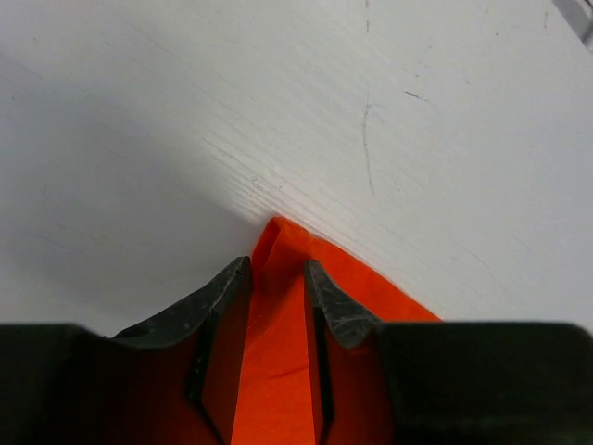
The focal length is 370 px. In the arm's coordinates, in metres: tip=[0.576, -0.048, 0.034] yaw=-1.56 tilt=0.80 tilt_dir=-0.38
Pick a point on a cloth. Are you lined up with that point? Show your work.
Cloth: at (274, 414)
Spot straight below the gripper: (272, 264)
Error right in the picture ≈ 0.003 m
Error up in the picture ≈ -0.079 m
Picture right, in the arm's axes = (cos(yaw), sin(yaw)) = (cos(-1.56), sin(-1.56)) = (0.011, -1.000)
Picture up, in the arm's axes = (-sin(yaw), cos(yaw)) = (1.000, 0.011)
Move = error right × picture right + error up × picture up = 0.003 × (0.011, -1.000) + (-0.079) × (1.000, 0.011) = (-0.079, -0.004) m
New position = tip + move = (0.576, -0.048) + (-0.079, -0.004) = (0.497, -0.052) m
Distance to move = √((-0.079)² + (-0.004)²) = 0.079 m
Lined up (within 0.02 m)? 0.079 ≥ 0.02, so no
